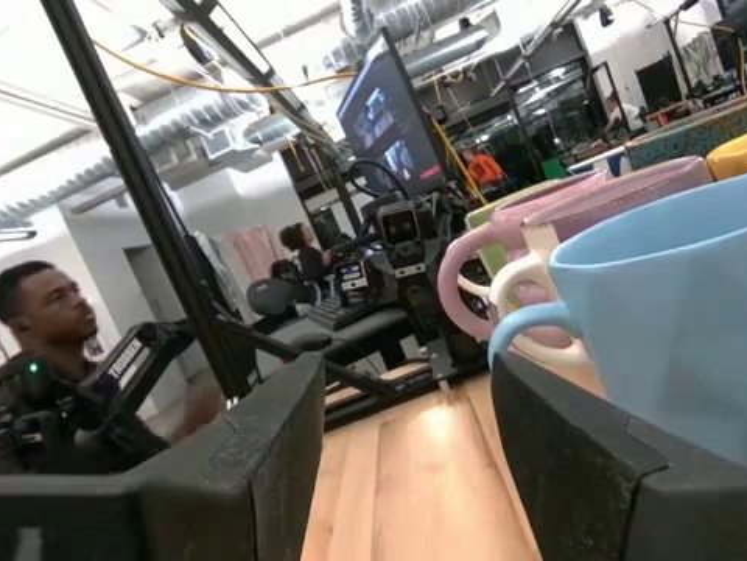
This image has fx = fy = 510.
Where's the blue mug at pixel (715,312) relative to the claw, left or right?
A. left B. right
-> B. right
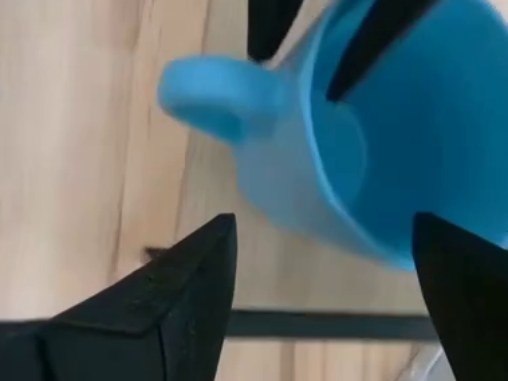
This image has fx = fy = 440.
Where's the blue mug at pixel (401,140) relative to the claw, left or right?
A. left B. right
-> B. right
